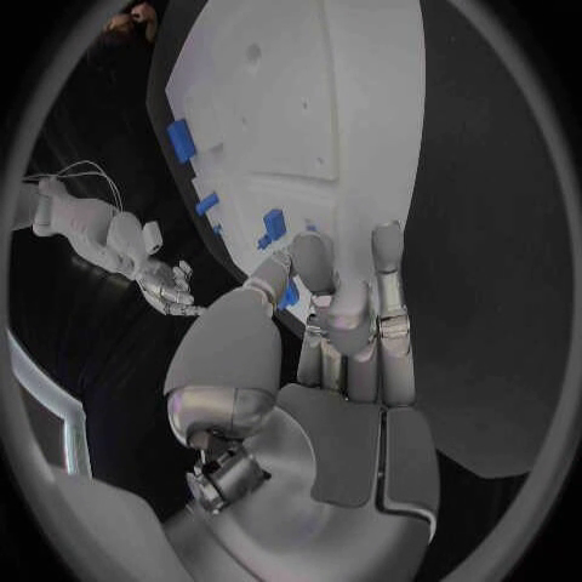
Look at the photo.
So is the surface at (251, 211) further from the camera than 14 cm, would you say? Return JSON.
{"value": true}
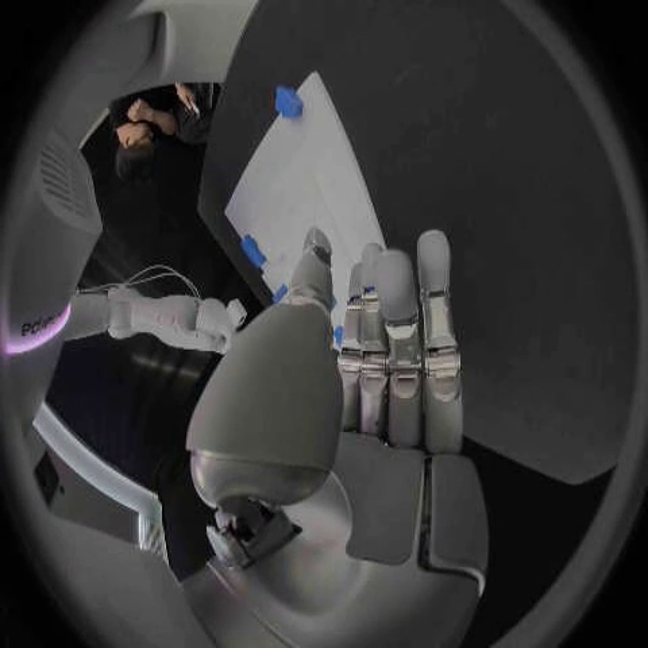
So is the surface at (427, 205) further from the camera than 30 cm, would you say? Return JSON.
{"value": false}
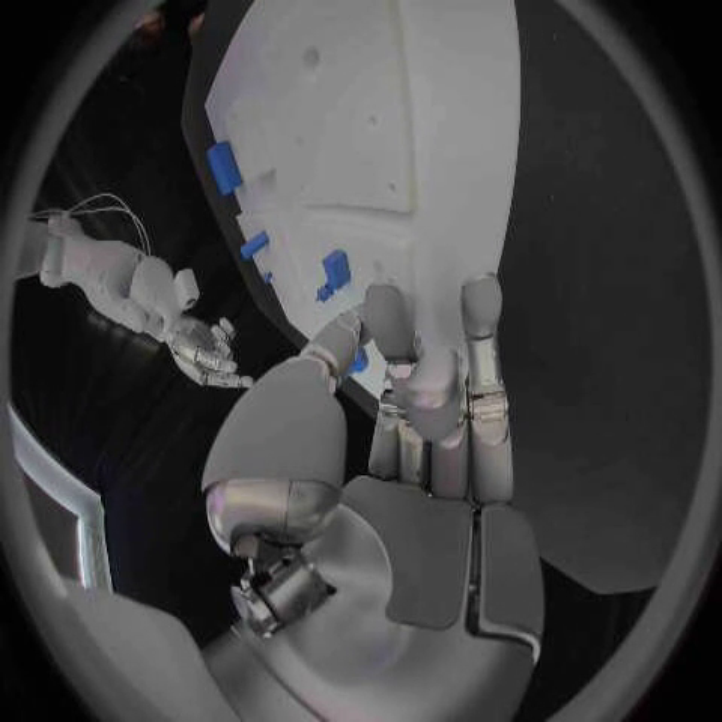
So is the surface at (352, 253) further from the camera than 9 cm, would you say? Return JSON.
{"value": true}
